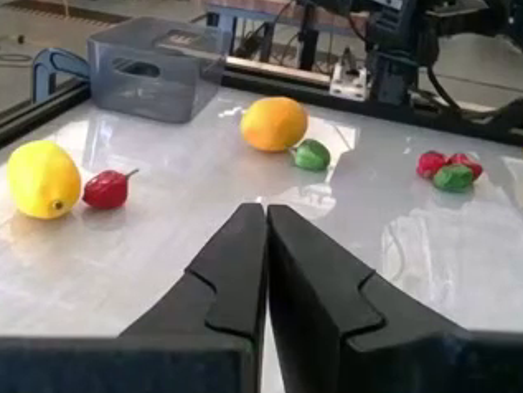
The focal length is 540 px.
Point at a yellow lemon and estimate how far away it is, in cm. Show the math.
Location: (43, 172)
Edges: (35, 143), (53, 216)
Span in pixels = sqrt((53 - 35)^2 + (216 - 143)^2) = 75 px
True span ≈ 5.6 cm
Depth = focal length * true span / span in pixels = 540 * 5.6 / 75 = 40.3 cm
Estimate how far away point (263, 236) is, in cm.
8.7
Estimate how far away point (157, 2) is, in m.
5.069
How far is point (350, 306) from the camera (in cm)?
6.5
